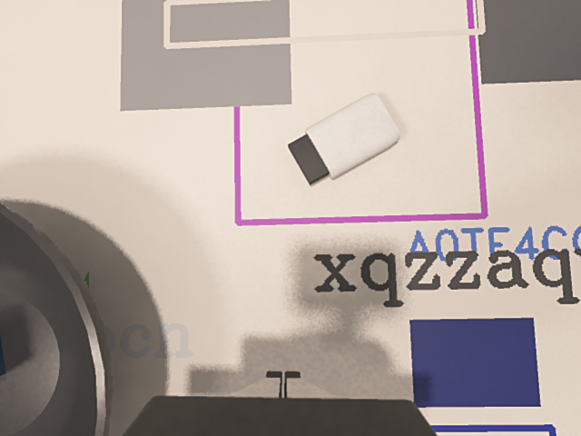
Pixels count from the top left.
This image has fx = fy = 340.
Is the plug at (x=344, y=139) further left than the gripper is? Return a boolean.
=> False
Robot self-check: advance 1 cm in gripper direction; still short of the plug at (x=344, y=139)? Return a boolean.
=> True
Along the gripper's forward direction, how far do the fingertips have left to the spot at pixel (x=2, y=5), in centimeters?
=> 5.5 cm ahead.
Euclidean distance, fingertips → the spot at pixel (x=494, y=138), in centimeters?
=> About 15.9 cm from the spot at pixel (x=494, y=138).
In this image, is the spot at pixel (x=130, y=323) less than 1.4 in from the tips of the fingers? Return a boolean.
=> False
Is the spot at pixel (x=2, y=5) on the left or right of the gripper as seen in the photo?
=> Left, judging by the image.
